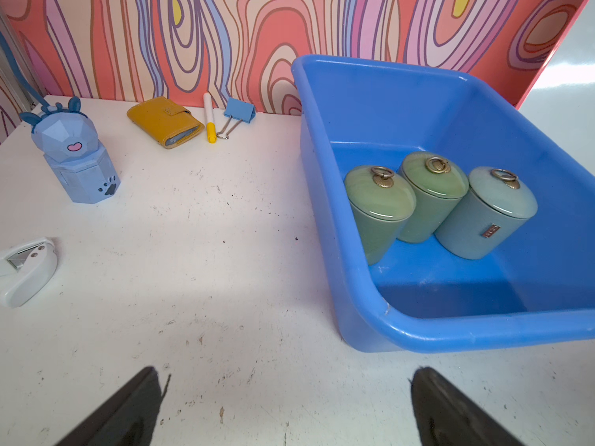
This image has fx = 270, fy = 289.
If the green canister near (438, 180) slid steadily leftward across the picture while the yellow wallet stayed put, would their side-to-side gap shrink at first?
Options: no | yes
yes

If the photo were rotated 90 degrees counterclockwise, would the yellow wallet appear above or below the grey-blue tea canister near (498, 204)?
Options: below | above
below

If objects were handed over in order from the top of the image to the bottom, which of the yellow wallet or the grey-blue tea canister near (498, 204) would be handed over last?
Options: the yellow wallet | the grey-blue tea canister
the grey-blue tea canister

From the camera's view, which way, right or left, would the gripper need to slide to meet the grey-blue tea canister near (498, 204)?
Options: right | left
right

